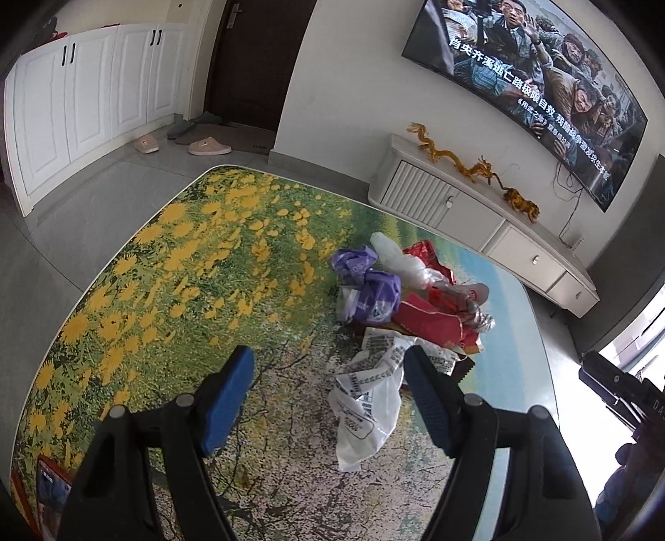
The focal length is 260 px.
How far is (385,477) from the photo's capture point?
5.59 inches

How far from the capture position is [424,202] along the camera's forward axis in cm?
103.3

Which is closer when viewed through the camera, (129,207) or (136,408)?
(136,408)

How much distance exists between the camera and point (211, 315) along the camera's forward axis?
192 mm

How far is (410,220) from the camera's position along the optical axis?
1.116 meters

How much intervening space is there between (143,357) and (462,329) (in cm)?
27.3

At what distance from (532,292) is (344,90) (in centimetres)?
175.4

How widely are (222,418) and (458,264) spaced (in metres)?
0.365

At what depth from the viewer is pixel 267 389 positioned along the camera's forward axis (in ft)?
0.550

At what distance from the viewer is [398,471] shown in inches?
5.77

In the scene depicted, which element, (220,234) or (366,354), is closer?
(366,354)

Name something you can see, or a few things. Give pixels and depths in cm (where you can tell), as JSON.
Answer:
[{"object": "wall TV", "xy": [540, 83]}, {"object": "white printed plastic bag", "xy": [366, 400], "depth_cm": 14.2}, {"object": "purple crumpled bag", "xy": [370, 291], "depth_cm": 20.8}, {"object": "flower-print cover", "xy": [166, 291], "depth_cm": 19.1}, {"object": "phone", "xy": [50, 491]}, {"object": "clear bag", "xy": [399, 262]}]

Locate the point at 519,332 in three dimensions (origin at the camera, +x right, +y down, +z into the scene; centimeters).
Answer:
(28.0, 7.7, 29.3)

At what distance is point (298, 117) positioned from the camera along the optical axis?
3.783 feet

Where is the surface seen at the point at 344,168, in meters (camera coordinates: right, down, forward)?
(0.087, -0.613, 1.306)

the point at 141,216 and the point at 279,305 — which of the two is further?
the point at 141,216

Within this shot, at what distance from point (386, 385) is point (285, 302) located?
0.377 ft

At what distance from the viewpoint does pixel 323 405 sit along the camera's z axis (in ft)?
0.561
